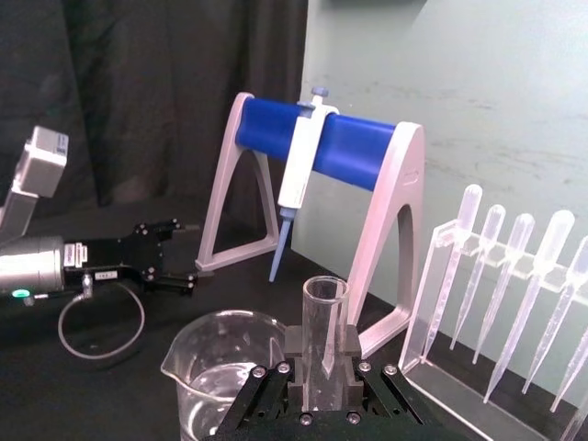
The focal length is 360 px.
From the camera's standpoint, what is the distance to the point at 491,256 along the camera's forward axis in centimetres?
32.1

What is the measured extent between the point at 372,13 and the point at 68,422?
0.843 meters

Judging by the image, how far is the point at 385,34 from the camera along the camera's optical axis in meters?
0.746

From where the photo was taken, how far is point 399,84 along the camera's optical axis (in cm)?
75.4

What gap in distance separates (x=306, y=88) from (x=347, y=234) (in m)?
0.395

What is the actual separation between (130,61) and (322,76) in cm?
43.3

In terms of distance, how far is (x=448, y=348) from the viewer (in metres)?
0.439

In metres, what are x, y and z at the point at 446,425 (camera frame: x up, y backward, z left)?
(-0.208, -0.365, -0.156)

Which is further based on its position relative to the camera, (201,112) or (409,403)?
(201,112)

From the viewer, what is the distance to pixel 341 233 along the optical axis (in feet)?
3.215

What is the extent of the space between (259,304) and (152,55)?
0.561 metres

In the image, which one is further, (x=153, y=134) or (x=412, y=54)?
(x=153, y=134)

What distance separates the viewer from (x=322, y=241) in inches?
40.81

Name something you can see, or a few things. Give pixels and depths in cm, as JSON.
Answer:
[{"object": "tube", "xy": [324, 342], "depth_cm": 14.0}]

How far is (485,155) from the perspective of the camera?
2.199 feet

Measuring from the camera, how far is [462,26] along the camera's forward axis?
25.21 inches

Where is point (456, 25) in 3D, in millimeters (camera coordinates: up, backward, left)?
(354, -648, -294)
